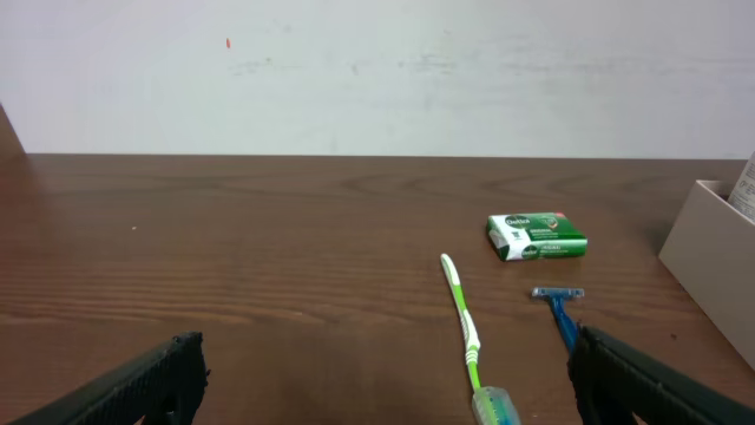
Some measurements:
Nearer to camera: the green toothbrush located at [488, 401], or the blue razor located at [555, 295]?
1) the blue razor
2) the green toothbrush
2) the green toothbrush
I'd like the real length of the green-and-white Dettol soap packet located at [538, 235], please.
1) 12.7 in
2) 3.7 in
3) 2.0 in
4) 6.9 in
2) 3.7 in
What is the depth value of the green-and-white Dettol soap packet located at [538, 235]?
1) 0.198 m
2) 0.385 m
2) 0.385 m
